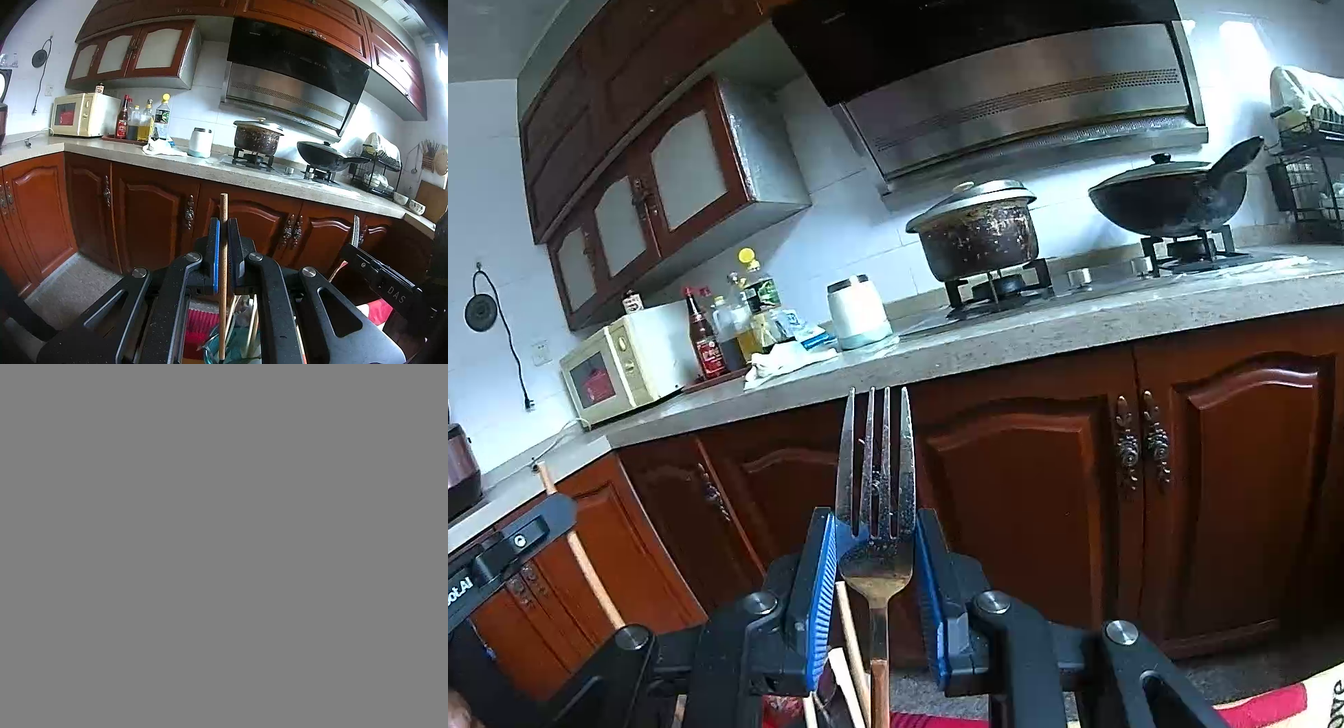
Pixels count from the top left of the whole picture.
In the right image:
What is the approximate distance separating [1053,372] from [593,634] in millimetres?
1221

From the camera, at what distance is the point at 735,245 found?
51.75 inches

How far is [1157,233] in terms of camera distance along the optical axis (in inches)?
25.55

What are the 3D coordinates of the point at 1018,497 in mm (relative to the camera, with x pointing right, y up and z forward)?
(192, -199, 609)

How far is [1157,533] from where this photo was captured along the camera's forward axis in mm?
540

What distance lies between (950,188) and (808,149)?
1.478 feet

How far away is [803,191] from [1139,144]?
943 mm

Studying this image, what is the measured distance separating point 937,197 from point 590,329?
1.445m

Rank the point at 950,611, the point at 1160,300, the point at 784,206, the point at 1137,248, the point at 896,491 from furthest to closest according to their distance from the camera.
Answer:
1. the point at 784,206
2. the point at 1137,248
3. the point at 1160,300
4. the point at 896,491
5. the point at 950,611

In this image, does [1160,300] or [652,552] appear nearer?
[1160,300]

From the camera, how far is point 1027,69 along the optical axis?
2.550 ft

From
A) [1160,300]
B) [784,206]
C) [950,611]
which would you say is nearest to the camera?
[950,611]

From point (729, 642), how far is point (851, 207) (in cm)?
121.9

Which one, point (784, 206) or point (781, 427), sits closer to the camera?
point (781, 427)

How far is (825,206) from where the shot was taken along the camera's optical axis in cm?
119.1

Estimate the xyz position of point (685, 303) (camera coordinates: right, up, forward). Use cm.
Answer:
(-72.0, 22.4, 132.6)

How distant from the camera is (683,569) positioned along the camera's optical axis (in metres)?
1.028

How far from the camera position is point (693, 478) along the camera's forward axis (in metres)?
0.856

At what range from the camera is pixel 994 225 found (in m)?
0.683

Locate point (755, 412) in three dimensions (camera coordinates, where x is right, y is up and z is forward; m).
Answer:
(-0.249, -0.084, 0.719)

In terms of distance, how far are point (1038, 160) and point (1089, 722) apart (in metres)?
1.121

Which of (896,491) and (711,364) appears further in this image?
(711,364)

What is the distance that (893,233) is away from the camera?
1.146 metres
